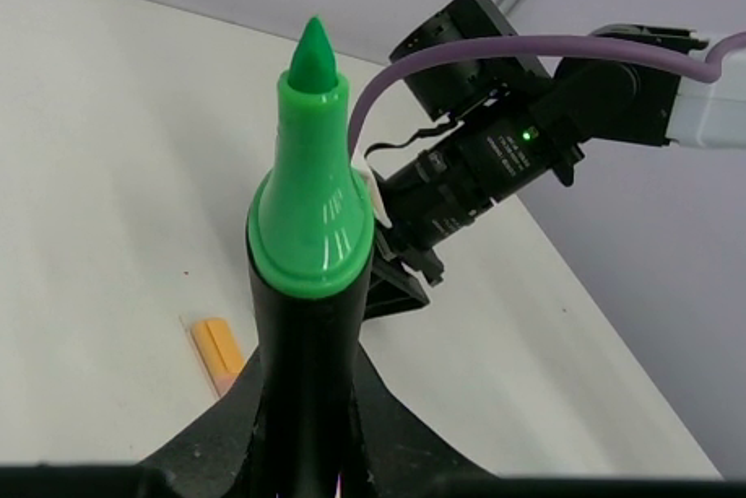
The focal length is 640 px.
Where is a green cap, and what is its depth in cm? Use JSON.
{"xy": [311, 218], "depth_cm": 7.6}
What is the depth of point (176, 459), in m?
0.082
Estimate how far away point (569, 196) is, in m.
0.893
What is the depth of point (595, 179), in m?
0.865
